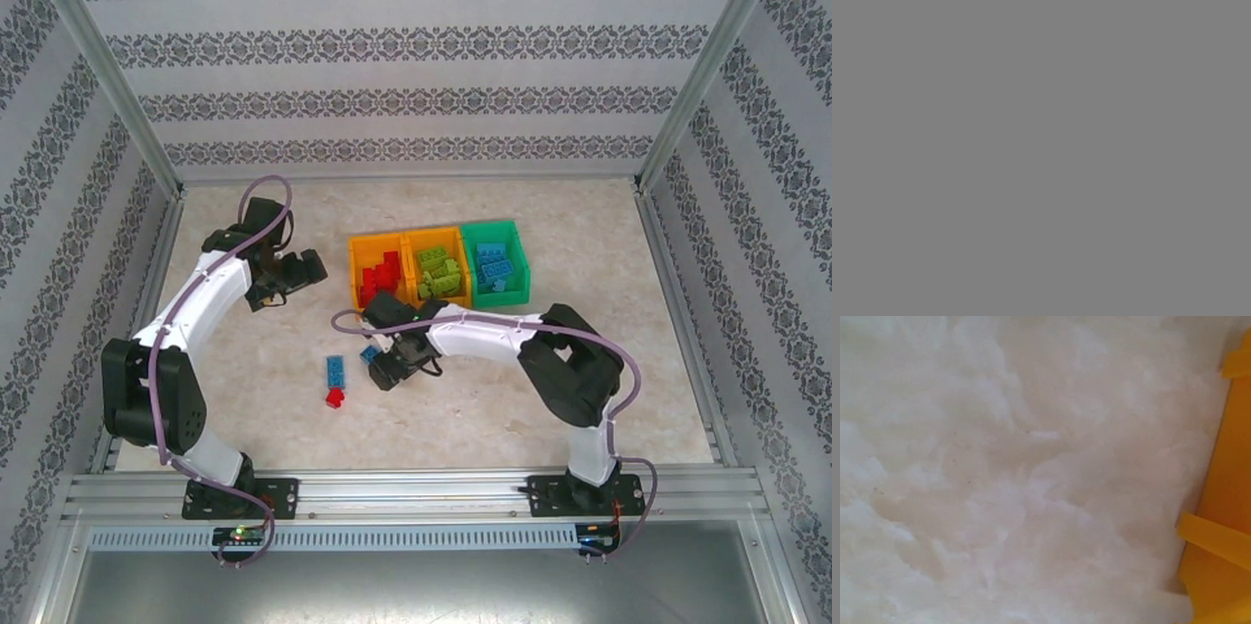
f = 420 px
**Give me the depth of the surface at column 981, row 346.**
~8.1 inches

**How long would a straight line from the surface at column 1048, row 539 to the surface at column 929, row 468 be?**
~2.8 inches

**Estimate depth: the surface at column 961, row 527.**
~8.3 inches

